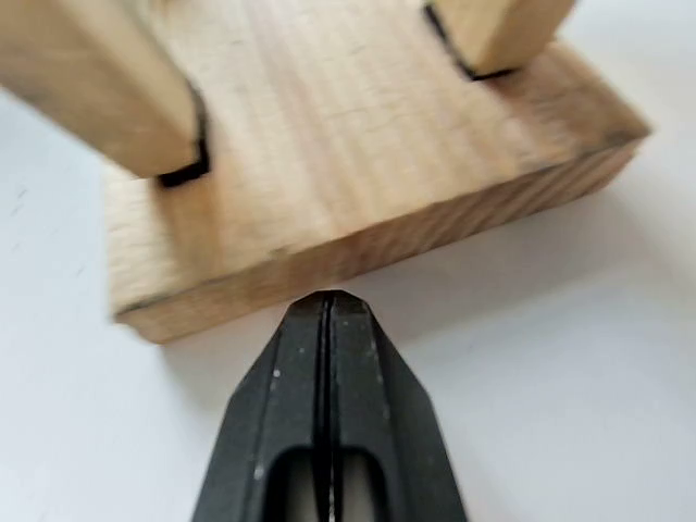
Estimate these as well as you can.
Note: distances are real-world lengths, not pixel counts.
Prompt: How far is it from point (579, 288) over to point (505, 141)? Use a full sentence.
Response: The segment joining point (579, 288) and point (505, 141) has a length of 48 mm.

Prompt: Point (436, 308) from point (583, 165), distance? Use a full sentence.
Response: Taking depth into account, point (436, 308) and point (583, 165) are 55 mm apart.

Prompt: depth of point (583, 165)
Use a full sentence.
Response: Point (583, 165) appears at a camera distance of 89 mm.

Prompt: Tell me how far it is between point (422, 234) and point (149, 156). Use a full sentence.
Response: A straight line from point (422, 234) to point (149, 156) would be 72 mm long.

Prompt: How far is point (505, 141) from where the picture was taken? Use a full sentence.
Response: From the lens, point (505, 141) is about 87 mm away.

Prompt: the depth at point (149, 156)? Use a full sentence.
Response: In camera coordinates, point (149, 156) has a depth of 80 mm.

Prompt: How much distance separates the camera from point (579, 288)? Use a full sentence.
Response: From the lens, point (579, 288) is about 96 mm away.

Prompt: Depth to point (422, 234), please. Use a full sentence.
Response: The depth of point (422, 234) is 92 mm.

